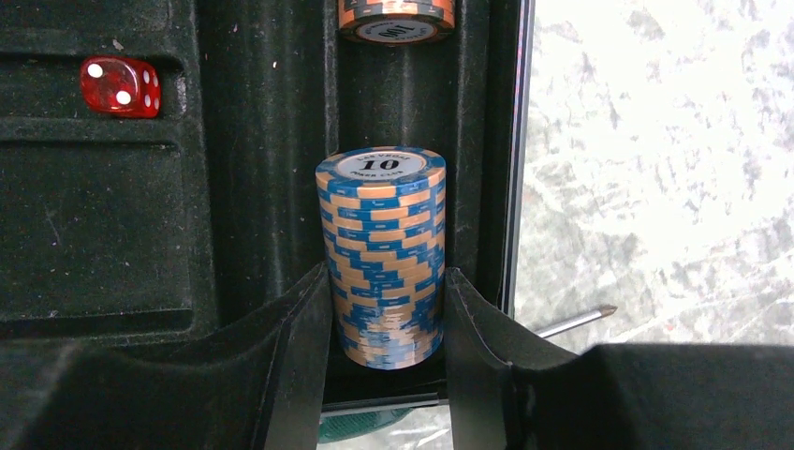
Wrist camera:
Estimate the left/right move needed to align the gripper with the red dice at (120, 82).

82 mm left

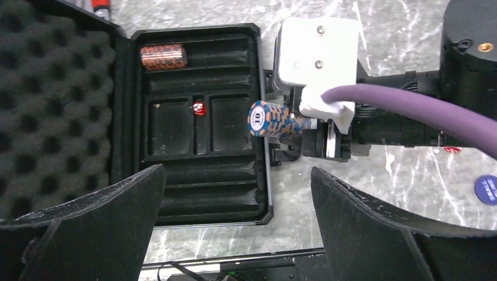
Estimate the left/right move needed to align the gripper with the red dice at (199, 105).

76 mm left

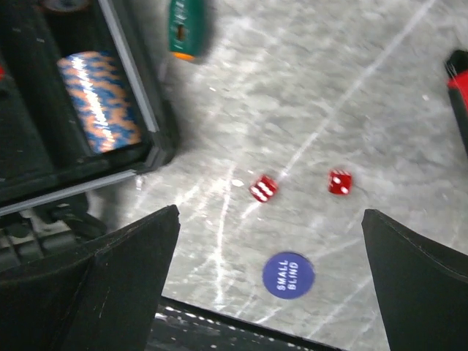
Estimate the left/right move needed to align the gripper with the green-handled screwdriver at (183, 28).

65 mm left

